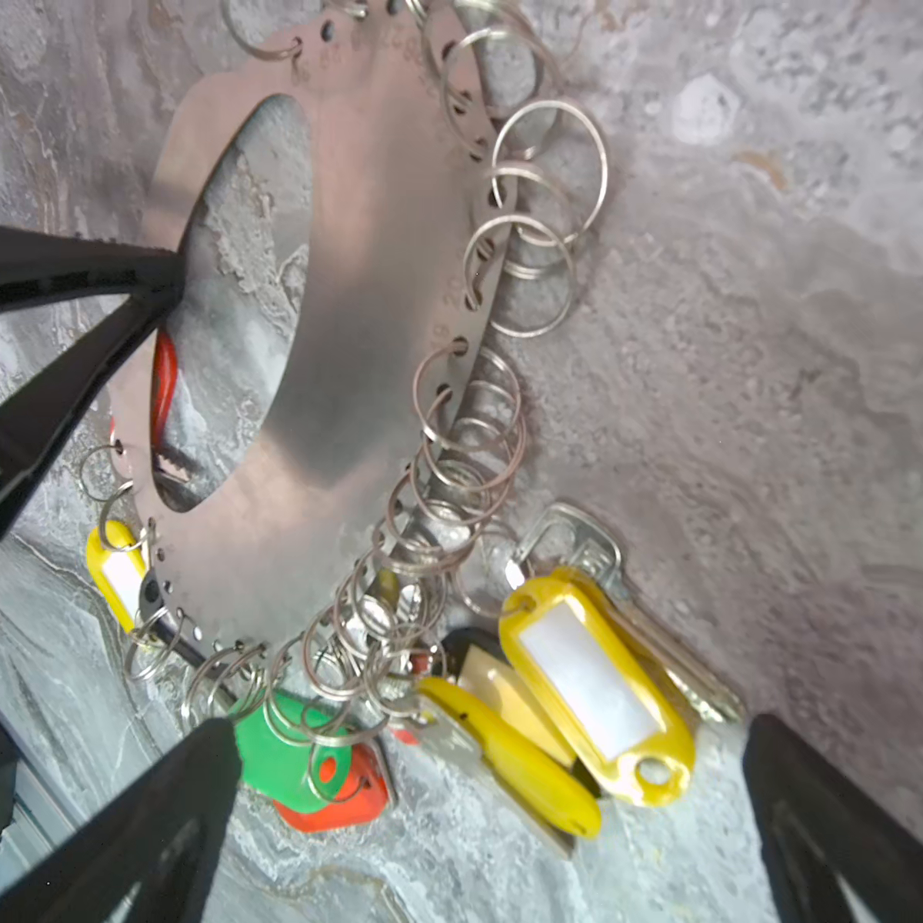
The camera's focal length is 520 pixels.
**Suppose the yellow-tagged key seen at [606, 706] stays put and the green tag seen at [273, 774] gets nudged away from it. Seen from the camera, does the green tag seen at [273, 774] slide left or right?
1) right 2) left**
2

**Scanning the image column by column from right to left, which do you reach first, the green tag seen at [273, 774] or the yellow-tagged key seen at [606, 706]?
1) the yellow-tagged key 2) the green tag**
1

